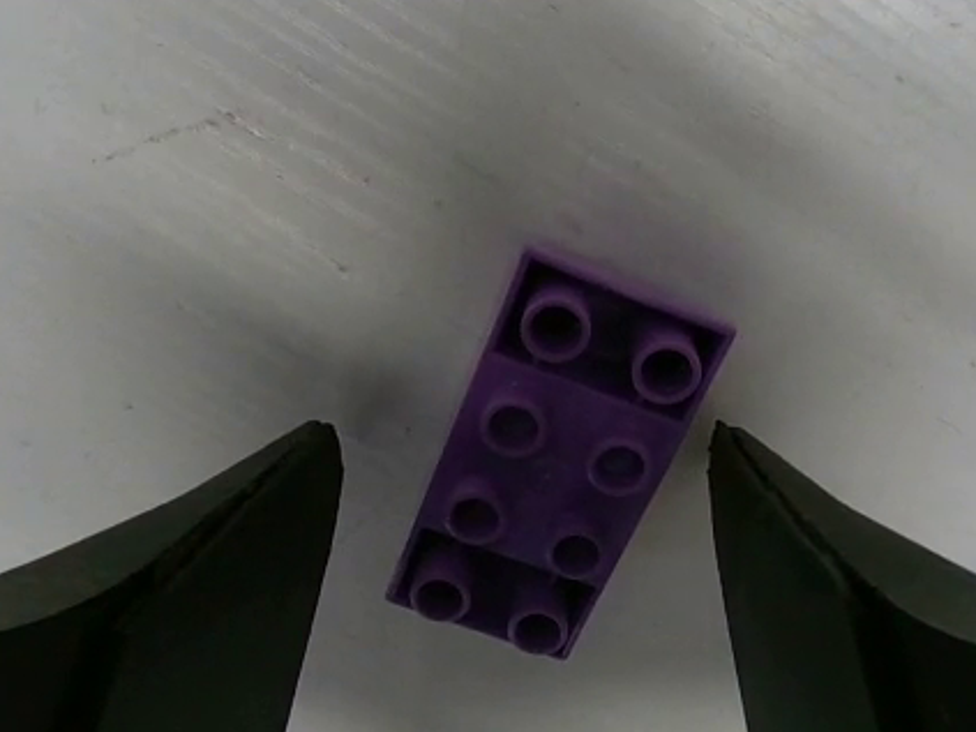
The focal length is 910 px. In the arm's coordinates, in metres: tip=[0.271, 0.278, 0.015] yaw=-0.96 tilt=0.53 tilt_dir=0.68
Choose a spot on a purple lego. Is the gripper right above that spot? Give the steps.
Purple lego: at (594, 375)
Spot straight below the gripper: (523, 449)
Gap right in the picture ≈ 0.011 m
Gap up in the picture ≈ 0.019 m
Picture right, in the arm's axes = (cos(yaw), sin(yaw)) = (cos(-0.96), sin(-0.96)) = (0.574, -0.819)
Picture up, in the arm's axes = (-sin(yaw), cos(yaw)) = (0.819, 0.574)
Move = gap right · picture right + gap up · picture up = 0.011 · (0.574, -0.819) + 0.019 · (0.819, 0.574) = (0.022, 0.002) m
Target = tip + move = (0.271, 0.278) + (0.022, 0.002) = (0.293, 0.280) m
Length of the move = √(0.022² + 0.002²) = 0.022 m
Lined up (within 0.02 m)? 0.022 ≥ 0.02, so no
